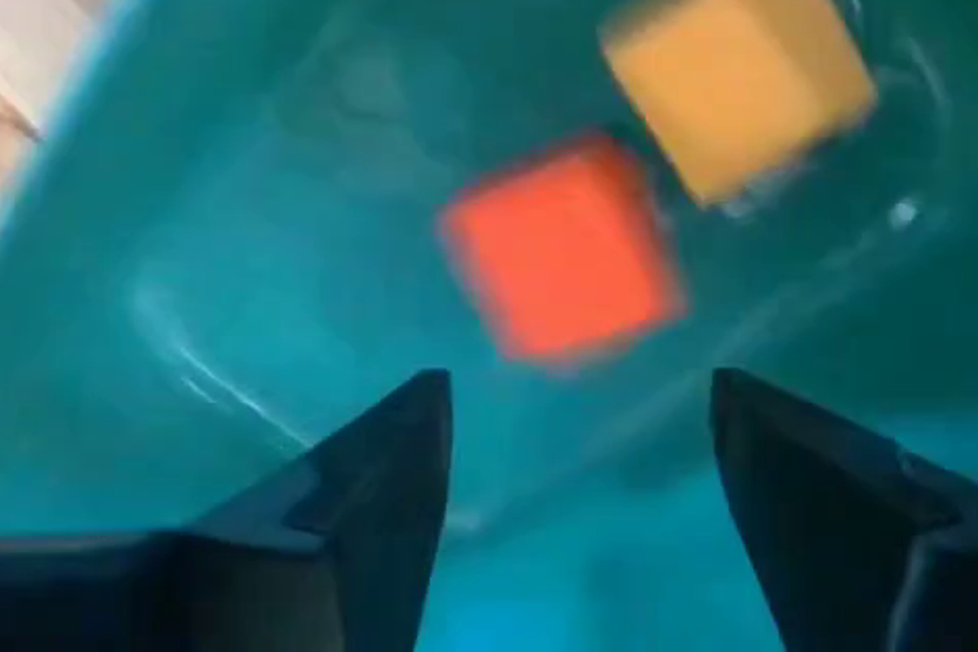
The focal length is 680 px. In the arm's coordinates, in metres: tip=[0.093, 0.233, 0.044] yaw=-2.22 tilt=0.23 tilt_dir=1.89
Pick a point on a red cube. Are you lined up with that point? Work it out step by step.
Red cube: at (563, 277)
Going straight down, the gripper lands at: (595, 347)
Offset right in the picture ≈ -0.007 m
Offset up in the picture ≈ 0.014 m
Picture right, in the arm's axes = (cos(yaw), sin(yaw)) = (cos(-2.22), sin(-2.22)) = (-0.605, -0.797)
Picture up, in the arm's axes = (-sin(yaw), cos(yaw)) = (0.797, -0.605)
Move = offset right * picture right + offset up * picture up = -0.007 * (-0.605, -0.797) + 0.014 * (0.797, -0.605) = (0.015, -0.003) m
Goal = tip + move = (0.093, 0.233) + (0.015, -0.003) = (0.108, 0.230) m
Distance to move = sqrt(0.015^2 + (-0.003)^2) = 0.015 m
Lined up (within 0.02 m)? 0.015 < 0.02, so yes
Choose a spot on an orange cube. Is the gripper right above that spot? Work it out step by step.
Orange cube: at (738, 59)
Going straight down, the gripper lands at: (595, 347)
Offset right in the picture ≈ 0.018 m
Offset up in the picture ≈ 0.050 m
Picture right, in the arm's axes = (cos(yaw), sin(yaw)) = (cos(-2.22), sin(-2.22)) = (-0.605, -0.797)
Picture up, in the arm's axes = (-sin(yaw), cos(yaw)) = (0.797, -0.605)
Move = offset right * picture right + offset up * picture up = 0.018 * (-0.605, -0.797) + 0.050 * (0.797, -0.605) = (0.029, -0.045) m
Goal = tip + move = (0.093, 0.233) + (0.029, -0.045) = (0.122, 0.188) m
Distance to move = sqrt(0.029^2 + (-0.045)^2) = 0.054 m
Lined up (within 0.02 m)? 0.054 >= 0.02, so no
